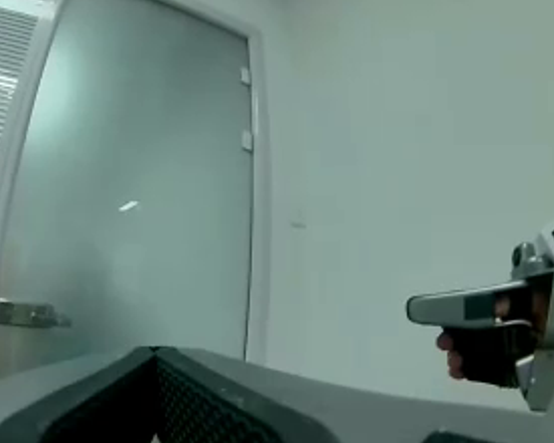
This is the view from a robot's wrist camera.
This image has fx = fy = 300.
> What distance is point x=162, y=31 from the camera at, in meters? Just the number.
1.060
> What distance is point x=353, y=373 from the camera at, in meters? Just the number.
1.118
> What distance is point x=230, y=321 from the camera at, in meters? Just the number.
1.133
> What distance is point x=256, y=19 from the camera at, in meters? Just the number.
1.450
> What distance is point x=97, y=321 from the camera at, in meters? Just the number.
0.787
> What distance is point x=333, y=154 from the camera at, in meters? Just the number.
1.355
